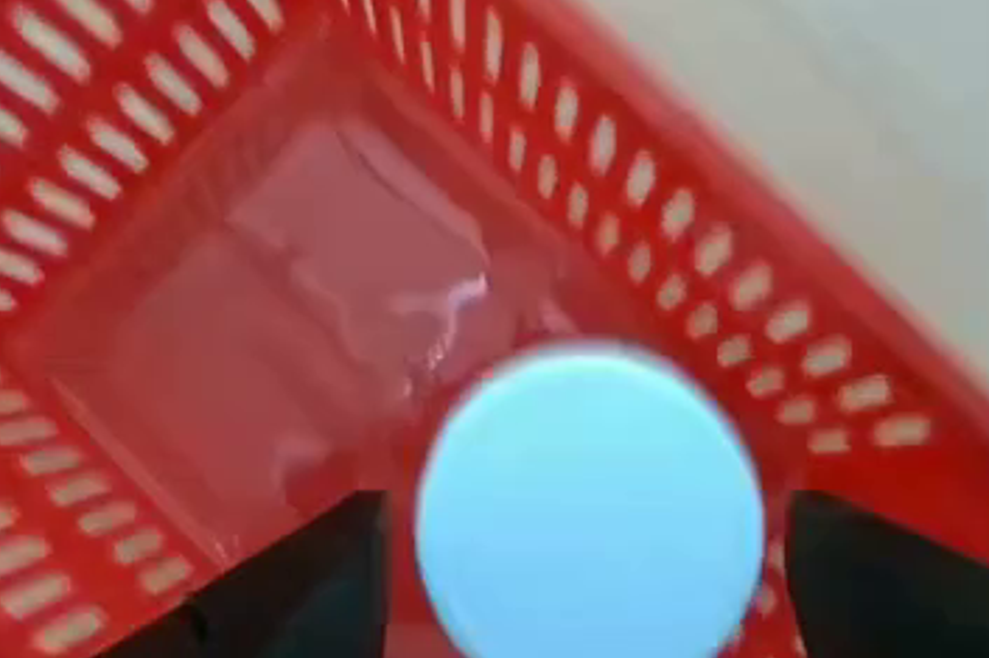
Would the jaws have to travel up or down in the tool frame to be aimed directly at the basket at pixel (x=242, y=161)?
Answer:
Up
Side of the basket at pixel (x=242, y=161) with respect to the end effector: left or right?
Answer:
Left
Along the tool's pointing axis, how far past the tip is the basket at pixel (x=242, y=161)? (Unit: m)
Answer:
0.073 m
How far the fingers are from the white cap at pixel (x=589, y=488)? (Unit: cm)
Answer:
2.0 cm
